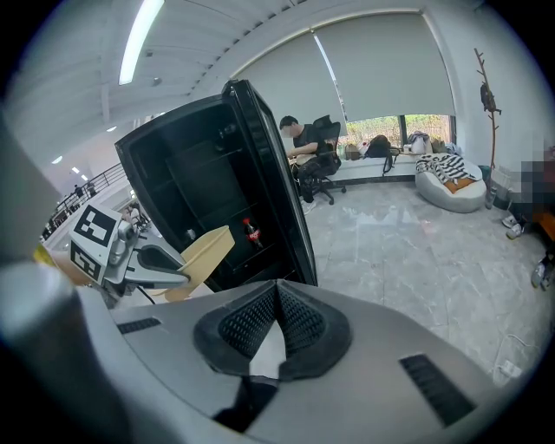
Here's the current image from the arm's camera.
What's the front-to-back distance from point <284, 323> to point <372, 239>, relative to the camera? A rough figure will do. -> About 33in.
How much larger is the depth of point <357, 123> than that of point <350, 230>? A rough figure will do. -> Something like 16in.
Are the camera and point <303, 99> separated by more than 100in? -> no
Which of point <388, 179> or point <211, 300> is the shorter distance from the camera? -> Point <211, 300> is the nearer one.
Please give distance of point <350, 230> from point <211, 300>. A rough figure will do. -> It comes to 50in.
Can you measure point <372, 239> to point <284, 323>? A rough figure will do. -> Approximately 45in.
